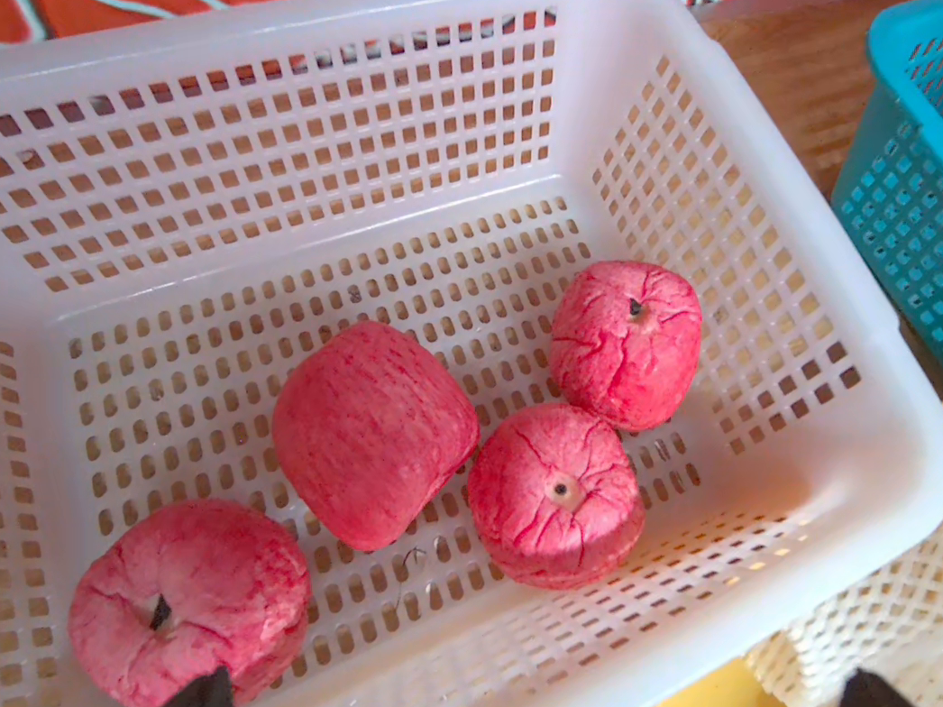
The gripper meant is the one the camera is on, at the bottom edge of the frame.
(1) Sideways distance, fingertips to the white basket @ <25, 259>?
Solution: 21.8 centimeters to the left
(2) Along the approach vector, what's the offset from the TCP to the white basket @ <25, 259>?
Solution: Roughly 18.6 centimeters
